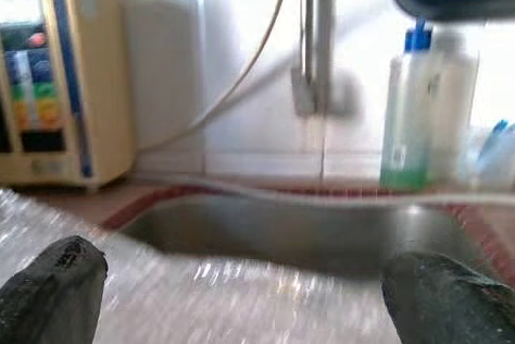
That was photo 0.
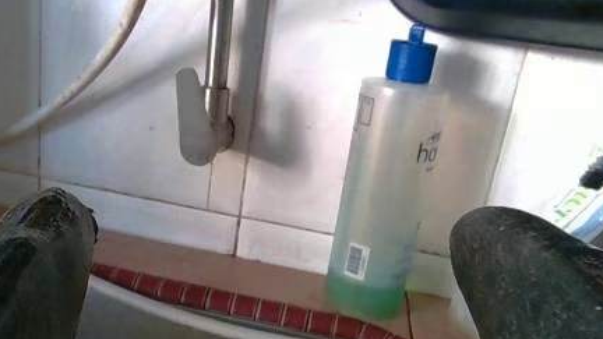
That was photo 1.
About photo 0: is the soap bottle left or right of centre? right
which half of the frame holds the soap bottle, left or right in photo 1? right
